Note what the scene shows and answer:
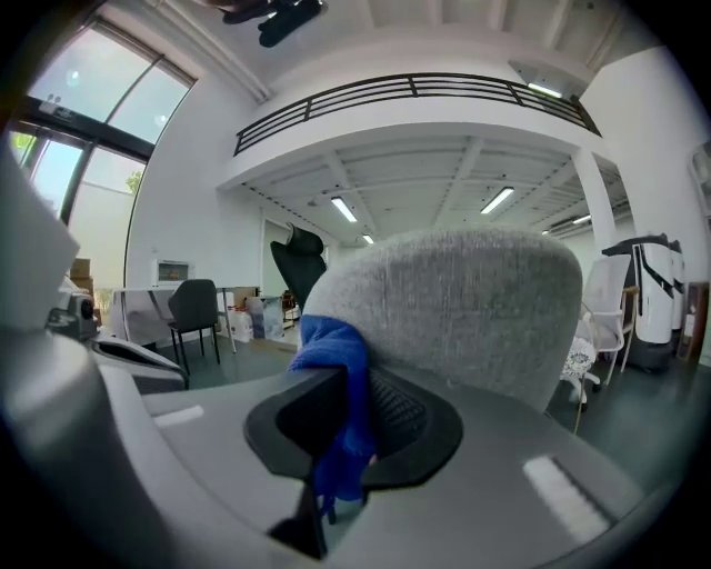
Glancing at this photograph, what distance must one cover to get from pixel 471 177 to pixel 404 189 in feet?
4.157

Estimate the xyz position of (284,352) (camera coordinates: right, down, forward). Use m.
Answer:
(-0.880, 0.855, 1.851)

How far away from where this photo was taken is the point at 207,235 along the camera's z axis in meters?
2.126

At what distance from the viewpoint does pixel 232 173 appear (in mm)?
1960

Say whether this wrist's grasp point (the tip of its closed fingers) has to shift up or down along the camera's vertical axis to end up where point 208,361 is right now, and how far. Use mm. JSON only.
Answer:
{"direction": "down", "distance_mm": 761}

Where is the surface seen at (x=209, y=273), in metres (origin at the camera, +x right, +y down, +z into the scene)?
(-2.428, -0.135, 2.224)

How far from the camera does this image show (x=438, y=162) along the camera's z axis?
212.6 cm

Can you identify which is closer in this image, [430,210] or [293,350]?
[293,350]

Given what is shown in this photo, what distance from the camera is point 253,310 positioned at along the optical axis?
2736mm

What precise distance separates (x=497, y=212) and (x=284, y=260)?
5.129 meters

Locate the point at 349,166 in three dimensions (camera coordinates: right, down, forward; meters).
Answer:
(-0.133, -1.835, 2.347)

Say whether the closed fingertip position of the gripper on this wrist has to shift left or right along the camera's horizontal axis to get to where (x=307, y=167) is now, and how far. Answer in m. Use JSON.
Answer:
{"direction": "left", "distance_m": 0.807}

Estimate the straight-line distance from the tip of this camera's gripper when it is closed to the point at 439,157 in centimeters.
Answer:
294.4

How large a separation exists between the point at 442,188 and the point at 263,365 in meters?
3.950

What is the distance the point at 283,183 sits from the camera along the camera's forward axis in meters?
2.742

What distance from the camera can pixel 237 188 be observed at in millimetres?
2496

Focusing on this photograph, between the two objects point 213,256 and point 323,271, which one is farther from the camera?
point 213,256

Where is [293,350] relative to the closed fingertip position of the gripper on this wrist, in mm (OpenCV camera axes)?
(-801, 813, 1857)

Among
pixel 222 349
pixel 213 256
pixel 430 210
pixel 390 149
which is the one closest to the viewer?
pixel 222 349

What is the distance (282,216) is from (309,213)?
708 millimetres

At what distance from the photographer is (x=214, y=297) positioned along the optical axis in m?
1.234

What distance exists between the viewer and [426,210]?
12.666 ft

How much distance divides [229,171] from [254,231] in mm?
1295

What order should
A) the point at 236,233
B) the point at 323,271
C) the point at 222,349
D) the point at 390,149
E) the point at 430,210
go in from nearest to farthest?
the point at 323,271 < the point at 222,349 < the point at 390,149 < the point at 236,233 < the point at 430,210

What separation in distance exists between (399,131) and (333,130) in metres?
0.724

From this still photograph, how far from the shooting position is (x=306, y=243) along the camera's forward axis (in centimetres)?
97.0

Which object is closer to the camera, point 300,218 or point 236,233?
point 236,233
